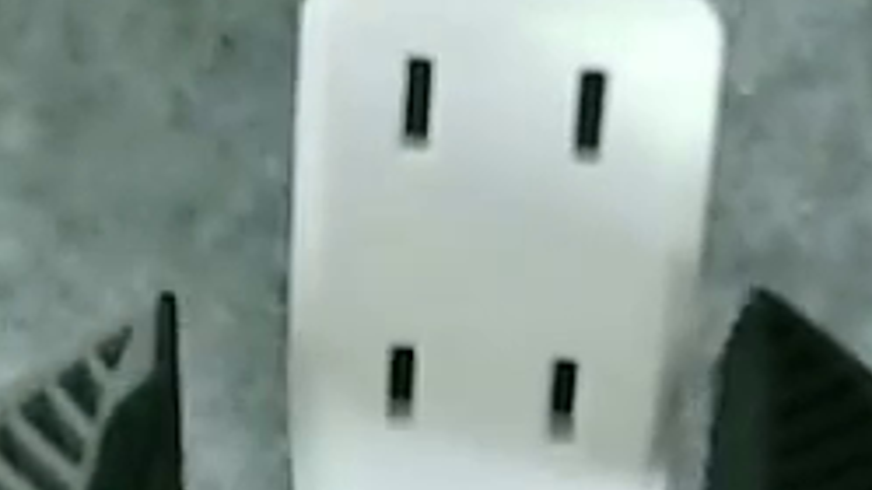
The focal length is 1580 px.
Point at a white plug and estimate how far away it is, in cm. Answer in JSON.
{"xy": [502, 96], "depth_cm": 11.4}
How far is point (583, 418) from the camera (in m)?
0.122
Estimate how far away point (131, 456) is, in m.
0.111
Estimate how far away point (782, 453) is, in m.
0.105
